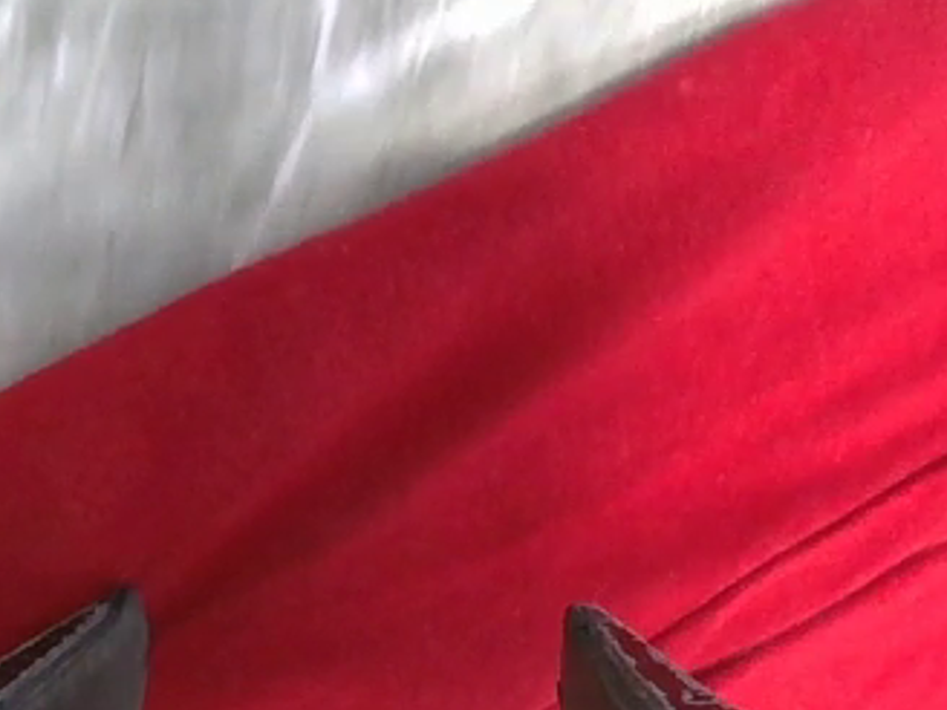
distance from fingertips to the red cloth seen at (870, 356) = 93 mm
